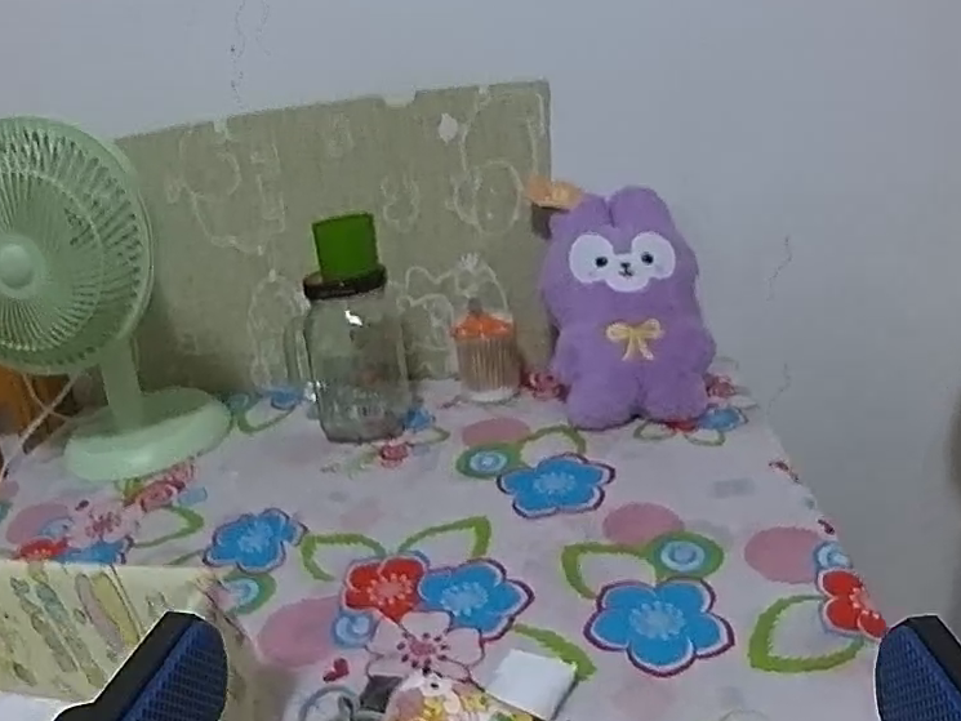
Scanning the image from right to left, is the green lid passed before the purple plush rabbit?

no

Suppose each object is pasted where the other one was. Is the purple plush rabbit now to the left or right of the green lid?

left

